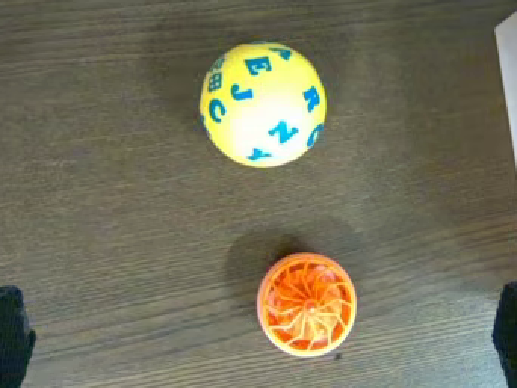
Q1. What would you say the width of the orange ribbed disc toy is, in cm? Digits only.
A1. 5.1

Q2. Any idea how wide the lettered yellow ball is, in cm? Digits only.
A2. 6.3

